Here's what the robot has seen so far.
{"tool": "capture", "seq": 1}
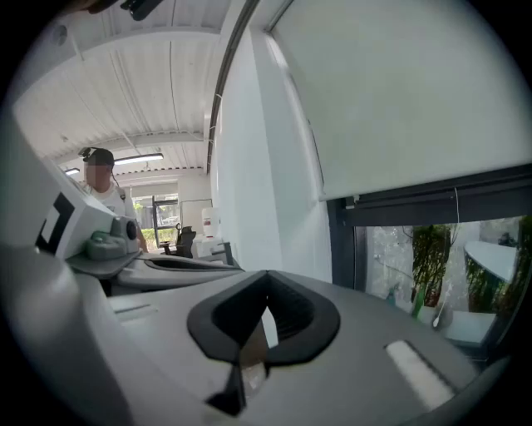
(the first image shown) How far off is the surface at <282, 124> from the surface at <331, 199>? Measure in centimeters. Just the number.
30.7
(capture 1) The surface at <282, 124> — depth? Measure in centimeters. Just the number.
38.6
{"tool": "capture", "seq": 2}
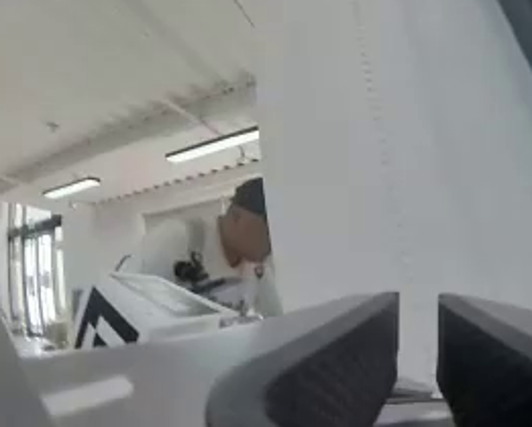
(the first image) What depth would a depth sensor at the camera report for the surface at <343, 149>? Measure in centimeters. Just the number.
31.7
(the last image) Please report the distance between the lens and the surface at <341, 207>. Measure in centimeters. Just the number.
22.0
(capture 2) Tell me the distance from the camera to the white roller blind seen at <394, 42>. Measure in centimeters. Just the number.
21.5
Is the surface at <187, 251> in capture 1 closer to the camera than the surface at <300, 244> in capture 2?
Nope.
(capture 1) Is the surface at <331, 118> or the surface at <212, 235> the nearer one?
surface at <331, 118>
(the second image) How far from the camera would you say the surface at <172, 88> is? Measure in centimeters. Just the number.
300.8
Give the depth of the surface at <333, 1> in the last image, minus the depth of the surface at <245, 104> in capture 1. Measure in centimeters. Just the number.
-24.8
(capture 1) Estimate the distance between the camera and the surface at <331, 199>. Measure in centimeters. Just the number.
37.9
